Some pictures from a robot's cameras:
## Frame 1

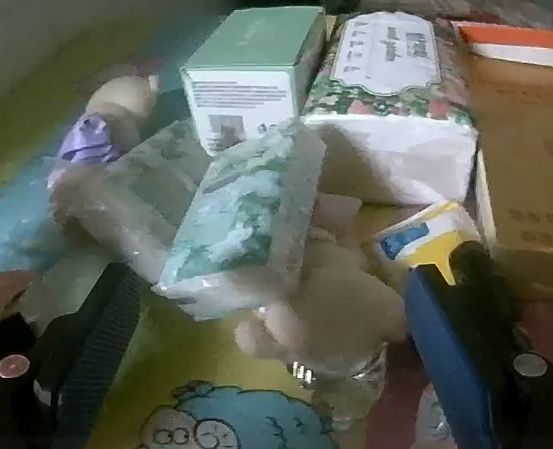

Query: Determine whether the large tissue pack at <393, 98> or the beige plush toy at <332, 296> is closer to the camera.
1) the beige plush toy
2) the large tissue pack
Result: 1
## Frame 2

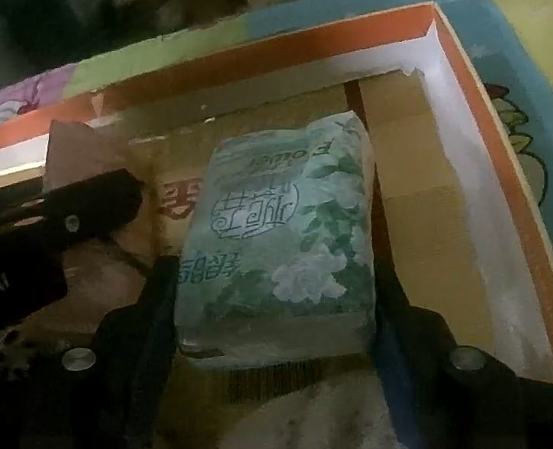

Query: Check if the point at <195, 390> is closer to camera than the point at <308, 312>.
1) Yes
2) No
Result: 2
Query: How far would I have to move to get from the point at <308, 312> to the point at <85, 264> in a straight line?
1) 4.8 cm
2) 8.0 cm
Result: 2
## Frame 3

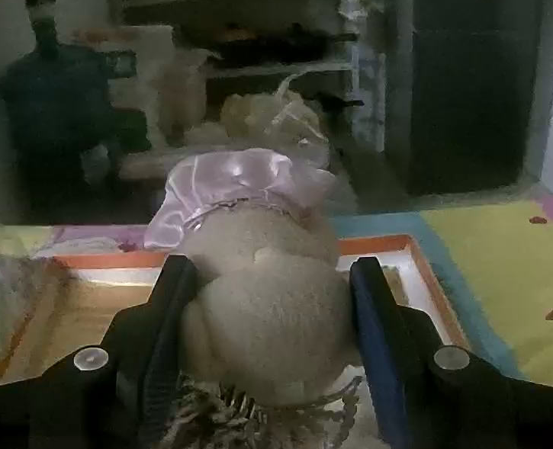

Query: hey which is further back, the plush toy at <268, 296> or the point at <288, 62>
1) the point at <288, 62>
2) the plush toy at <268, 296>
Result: 1
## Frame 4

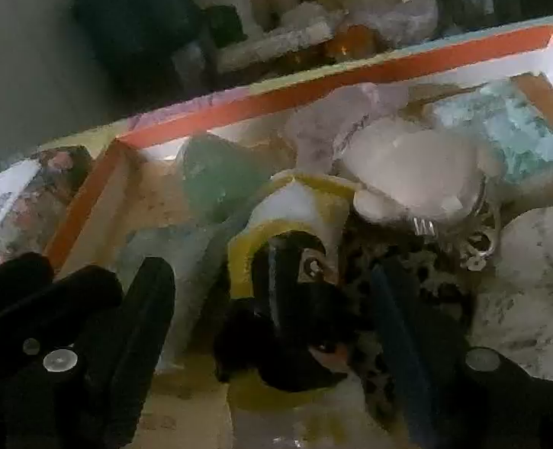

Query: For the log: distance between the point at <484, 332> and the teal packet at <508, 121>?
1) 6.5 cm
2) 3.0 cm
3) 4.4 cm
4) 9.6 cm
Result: 4
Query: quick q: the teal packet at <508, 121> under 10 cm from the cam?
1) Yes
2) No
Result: 2
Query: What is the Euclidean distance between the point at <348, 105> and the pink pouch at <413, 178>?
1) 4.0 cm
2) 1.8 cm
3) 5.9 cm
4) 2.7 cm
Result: 3
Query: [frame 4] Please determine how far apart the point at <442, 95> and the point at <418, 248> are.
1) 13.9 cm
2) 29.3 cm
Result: 1
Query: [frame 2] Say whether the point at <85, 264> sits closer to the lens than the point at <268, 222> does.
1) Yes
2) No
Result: 2
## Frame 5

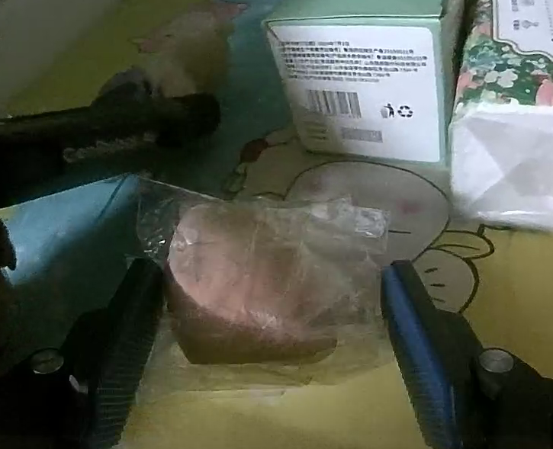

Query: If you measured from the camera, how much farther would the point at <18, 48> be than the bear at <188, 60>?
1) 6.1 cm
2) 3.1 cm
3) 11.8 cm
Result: 3
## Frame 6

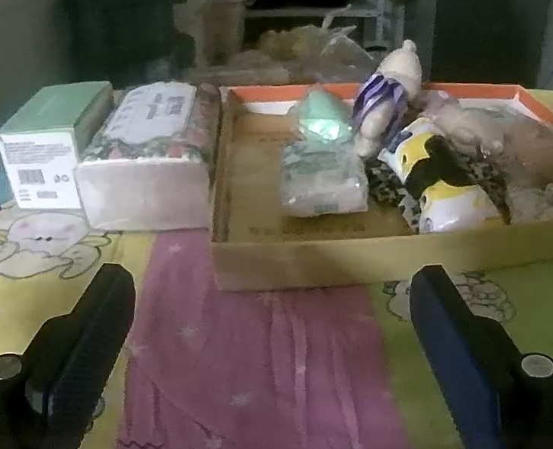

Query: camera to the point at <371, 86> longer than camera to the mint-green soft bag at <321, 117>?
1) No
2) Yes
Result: 1
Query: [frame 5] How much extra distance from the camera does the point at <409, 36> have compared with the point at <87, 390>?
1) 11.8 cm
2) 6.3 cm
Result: 2
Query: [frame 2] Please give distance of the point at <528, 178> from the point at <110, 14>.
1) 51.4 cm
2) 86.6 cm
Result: 2
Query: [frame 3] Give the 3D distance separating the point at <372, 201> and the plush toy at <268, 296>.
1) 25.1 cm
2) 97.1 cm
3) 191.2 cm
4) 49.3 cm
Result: 3
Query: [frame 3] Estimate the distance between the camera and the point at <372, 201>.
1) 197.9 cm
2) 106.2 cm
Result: 1
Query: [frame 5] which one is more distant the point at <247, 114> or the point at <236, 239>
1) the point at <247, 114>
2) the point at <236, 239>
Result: 1
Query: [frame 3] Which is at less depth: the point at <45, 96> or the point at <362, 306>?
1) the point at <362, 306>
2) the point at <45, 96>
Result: 1
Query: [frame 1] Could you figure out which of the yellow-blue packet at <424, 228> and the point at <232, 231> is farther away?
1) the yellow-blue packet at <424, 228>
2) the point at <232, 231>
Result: 1
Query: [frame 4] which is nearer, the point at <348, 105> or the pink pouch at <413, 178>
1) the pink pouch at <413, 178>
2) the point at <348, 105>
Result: 1
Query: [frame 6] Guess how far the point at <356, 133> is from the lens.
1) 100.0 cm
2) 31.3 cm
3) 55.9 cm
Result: 2
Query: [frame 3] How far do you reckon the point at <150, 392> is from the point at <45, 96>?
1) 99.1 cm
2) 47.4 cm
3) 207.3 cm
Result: 1
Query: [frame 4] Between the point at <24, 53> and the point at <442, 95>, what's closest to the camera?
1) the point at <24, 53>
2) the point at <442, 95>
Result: 2
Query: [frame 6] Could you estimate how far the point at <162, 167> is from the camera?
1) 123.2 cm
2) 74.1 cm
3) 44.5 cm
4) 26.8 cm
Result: 4
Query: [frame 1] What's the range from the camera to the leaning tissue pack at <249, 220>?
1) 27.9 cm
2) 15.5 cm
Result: 2
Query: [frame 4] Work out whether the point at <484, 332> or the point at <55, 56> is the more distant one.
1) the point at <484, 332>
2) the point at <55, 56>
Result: 2
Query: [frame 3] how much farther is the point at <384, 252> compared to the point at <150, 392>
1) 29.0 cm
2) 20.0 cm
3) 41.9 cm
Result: 1
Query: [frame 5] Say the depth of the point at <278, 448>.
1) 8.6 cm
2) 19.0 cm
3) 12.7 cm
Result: 3
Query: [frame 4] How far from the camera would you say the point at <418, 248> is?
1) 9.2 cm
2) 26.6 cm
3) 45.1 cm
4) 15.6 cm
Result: 4
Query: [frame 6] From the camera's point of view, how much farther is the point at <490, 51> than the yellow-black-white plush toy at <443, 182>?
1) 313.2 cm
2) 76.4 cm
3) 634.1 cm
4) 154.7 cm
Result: 4
